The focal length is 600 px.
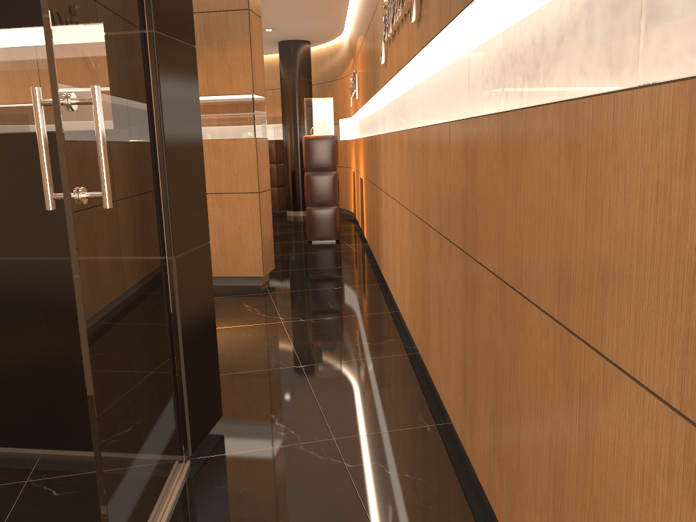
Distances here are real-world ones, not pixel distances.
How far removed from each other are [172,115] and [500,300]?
1486 millimetres

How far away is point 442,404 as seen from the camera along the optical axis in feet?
10.5

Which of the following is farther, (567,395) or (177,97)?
(177,97)

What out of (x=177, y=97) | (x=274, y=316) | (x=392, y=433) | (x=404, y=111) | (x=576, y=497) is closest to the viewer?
(x=576, y=497)

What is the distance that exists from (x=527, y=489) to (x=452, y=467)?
35.1 inches

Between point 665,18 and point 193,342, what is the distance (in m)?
2.19

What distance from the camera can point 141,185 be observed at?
7.03 ft

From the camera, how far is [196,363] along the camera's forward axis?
2.67 metres

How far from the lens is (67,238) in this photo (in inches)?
98.5

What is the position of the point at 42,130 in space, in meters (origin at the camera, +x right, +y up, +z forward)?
(-0.79, 0.34, 1.56)

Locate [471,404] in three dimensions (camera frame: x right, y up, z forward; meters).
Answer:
(0.48, -0.56, 2.36)

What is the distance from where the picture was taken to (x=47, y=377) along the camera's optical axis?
8.68 feet

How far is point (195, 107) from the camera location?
2.67m

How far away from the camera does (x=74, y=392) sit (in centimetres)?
264

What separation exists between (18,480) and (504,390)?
208cm

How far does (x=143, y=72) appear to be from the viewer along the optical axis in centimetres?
221

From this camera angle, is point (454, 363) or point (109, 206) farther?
point (454, 363)

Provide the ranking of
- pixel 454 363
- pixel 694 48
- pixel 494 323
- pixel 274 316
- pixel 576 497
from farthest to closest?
pixel 274 316
pixel 454 363
pixel 494 323
pixel 576 497
pixel 694 48

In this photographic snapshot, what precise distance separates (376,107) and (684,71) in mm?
5180

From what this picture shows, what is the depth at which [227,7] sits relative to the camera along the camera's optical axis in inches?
217

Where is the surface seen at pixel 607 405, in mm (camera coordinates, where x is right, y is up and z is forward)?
(516, -286, 1195)

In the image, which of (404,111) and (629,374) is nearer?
(629,374)

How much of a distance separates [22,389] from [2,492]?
0.43 metres
